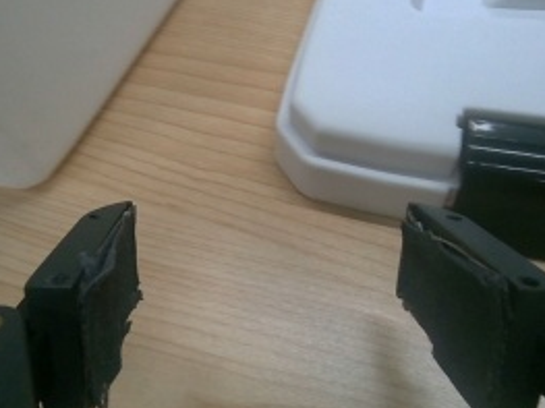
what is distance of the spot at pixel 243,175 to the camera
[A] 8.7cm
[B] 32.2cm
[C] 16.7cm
[C] 16.7cm

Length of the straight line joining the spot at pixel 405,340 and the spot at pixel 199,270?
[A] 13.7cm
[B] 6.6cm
[B] 6.6cm

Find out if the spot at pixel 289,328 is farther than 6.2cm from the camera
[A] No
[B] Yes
[B] Yes

